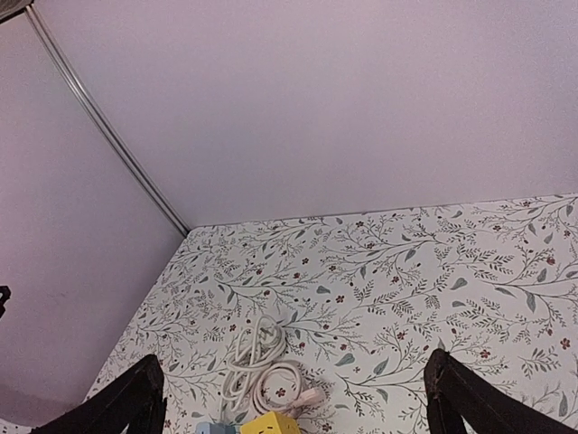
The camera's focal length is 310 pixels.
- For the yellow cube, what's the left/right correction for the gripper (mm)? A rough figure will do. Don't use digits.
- twenty-one millimetres left
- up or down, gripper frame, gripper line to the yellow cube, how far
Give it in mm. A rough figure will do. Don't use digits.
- two hundred ninety-one millimetres down
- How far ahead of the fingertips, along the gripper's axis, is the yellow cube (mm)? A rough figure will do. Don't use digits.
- one hundred twenty-nine millimetres
